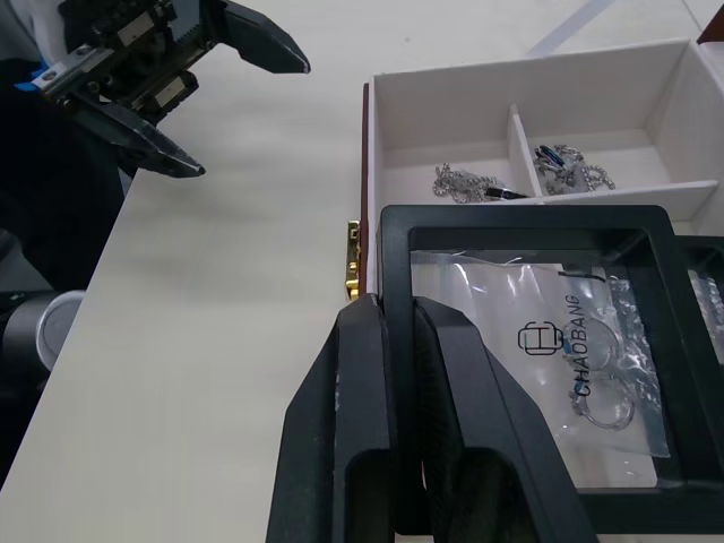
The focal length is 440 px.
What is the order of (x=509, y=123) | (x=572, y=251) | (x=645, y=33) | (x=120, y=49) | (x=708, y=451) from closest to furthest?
(x=708, y=451) < (x=572, y=251) < (x=120, y=49) < (x=509, y=123) < (x=645, y=33)

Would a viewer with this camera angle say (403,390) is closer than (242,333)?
Yes

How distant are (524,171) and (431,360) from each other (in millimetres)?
189

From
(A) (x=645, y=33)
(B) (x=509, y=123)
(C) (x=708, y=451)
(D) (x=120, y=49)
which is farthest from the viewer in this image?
(A) (x=645, y=33)

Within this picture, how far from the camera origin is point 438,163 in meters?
0.27

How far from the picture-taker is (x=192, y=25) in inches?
9.11

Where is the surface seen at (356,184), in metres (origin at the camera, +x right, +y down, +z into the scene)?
(-0.003, -0.054, 0.281)

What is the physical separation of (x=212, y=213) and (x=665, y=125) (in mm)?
271

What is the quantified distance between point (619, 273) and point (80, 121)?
226 mm

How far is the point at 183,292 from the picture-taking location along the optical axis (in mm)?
257

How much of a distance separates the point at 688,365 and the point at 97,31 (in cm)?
25.4

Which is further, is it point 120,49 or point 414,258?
point 120,49

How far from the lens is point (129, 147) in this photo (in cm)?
19.1

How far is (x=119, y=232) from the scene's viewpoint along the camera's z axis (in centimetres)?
28.9

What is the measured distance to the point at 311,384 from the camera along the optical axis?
0.230ft

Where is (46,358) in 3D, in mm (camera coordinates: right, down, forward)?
(-228, 63, 317)

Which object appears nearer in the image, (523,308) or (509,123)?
(523,308)

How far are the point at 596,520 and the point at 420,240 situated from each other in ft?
0.22

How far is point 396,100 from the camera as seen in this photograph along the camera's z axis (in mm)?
249

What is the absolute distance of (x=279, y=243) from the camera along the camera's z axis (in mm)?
264

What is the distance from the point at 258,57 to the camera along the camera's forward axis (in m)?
0.23

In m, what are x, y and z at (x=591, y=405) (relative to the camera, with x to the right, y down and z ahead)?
(0.051, 0.030, 0.096)
